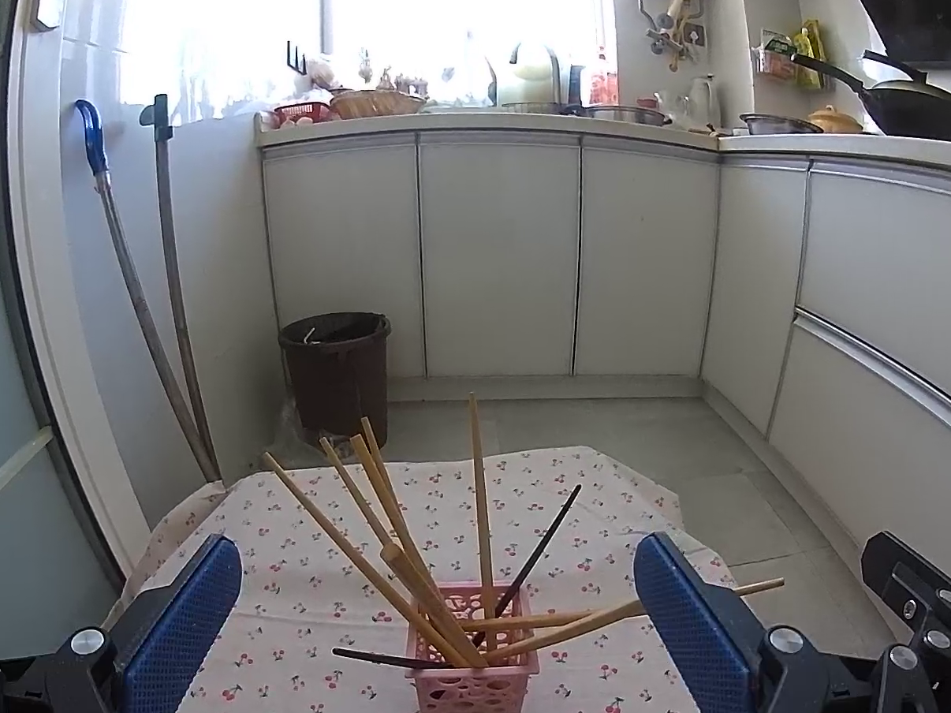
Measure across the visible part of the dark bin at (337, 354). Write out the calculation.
Physical size ~ 21.8 cm
Opposite edges: (288, 376), (385, 378)
Apparent size = sqrt((385 - 288)**2 + (378 - 376)**2) = 97 px
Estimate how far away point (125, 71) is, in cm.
48.8
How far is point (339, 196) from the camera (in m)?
1.109
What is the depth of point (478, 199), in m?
1.106
